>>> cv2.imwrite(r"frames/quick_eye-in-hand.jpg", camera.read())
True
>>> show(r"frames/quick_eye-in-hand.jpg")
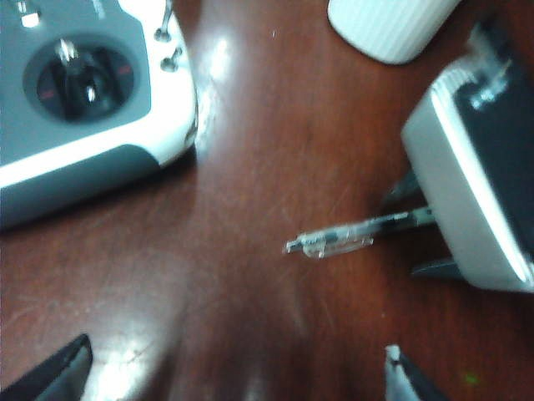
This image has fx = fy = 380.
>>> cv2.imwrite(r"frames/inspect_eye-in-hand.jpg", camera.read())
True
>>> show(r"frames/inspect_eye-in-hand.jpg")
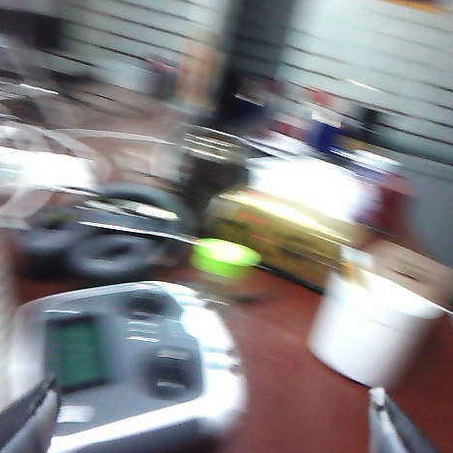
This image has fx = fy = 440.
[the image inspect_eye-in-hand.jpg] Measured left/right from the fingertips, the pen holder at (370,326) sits 11.9 cm right.
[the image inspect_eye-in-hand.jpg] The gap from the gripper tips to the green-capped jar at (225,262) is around 38.0 cm.
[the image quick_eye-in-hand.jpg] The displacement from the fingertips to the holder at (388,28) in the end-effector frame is 8.9 cm right, 5.5 cm up and 23.5 cm forward.
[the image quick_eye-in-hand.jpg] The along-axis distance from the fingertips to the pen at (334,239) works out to 13.2 cm.
